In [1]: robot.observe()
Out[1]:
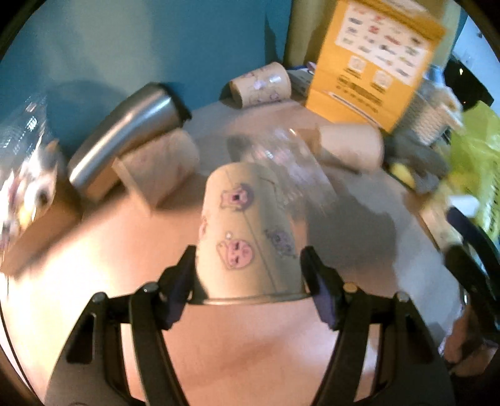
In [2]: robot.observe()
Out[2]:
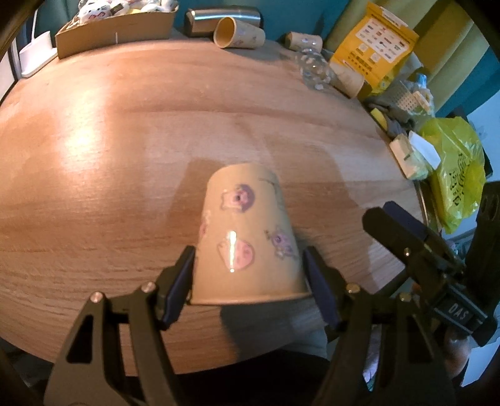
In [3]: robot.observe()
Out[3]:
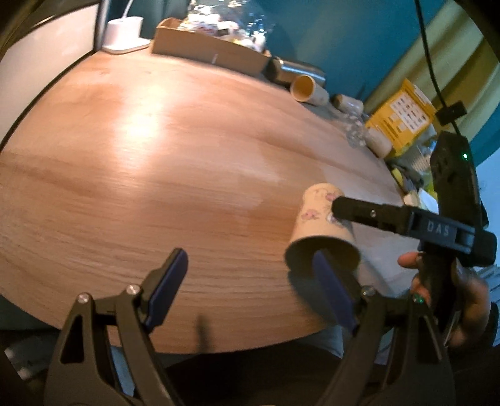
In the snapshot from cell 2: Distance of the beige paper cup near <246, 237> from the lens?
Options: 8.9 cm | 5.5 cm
8.9 cm

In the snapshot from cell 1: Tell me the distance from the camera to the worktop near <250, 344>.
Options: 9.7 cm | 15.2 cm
15.2 cm

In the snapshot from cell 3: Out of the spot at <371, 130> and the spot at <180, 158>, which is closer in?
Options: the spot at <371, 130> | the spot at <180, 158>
the spot at <180, 158>

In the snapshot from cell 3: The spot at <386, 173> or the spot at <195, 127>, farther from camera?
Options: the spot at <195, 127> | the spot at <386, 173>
the spot at <386, 173>

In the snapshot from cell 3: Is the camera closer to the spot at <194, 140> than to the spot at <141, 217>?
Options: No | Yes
No

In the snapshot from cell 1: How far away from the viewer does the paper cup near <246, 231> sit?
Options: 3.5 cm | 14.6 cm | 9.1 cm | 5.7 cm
9.1 cm

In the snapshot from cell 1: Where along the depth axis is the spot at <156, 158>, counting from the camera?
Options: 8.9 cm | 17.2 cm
17.2 cm

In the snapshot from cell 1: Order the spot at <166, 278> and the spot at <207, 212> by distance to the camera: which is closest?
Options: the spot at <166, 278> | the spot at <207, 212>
the spot at <166, 278>

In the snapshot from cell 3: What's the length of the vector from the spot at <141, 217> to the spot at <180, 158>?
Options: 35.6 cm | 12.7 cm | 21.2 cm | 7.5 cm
7.5 cm

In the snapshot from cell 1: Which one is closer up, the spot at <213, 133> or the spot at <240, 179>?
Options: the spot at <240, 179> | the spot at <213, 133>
the spot at <240, 179>

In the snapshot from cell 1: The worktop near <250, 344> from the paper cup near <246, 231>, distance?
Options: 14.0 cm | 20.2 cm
14.0 cm

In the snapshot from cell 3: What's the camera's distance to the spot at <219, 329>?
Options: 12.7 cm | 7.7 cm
12.7 cm

